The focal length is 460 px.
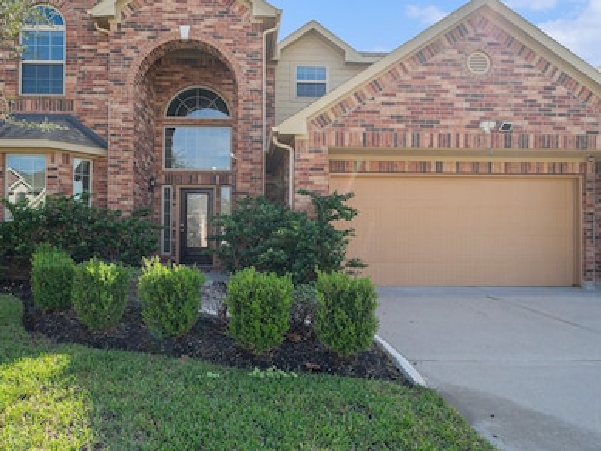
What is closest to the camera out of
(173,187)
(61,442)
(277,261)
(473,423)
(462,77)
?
(61,442)

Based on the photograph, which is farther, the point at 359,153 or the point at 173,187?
the point at 173,187

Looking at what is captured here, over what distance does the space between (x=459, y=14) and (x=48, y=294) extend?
857 cm

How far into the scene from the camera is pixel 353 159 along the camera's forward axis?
382 inches

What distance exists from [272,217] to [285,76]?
773cm

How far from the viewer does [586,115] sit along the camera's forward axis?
9.43 metres

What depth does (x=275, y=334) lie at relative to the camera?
4637mm

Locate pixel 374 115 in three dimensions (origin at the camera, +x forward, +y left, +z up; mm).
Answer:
(8839, -1347, 2079)

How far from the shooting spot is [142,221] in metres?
9.27

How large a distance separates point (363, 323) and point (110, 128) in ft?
26.3

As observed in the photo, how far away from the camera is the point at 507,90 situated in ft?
30.0

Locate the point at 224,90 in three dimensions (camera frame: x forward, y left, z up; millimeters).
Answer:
(12310, 2109, 3687)

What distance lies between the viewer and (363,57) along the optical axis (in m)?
14.6

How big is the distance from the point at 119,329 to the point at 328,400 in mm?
2953

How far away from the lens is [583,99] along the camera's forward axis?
9.40m

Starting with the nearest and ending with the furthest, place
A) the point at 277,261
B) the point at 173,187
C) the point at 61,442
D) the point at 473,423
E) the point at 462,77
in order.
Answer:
the point at 61,442
the point at 473,423
the point at 277,261
the point at 462,77
the point at 173,187

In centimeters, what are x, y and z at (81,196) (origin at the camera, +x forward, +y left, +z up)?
(928, 472, 61)

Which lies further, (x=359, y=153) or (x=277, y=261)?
(x=359, y=153)

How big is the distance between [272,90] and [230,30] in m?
2.10

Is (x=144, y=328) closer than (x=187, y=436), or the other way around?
(x=187, y=436)

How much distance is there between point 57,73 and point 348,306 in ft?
32.2

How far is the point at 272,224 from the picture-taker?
768 cm

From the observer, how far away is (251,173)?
1060 cm
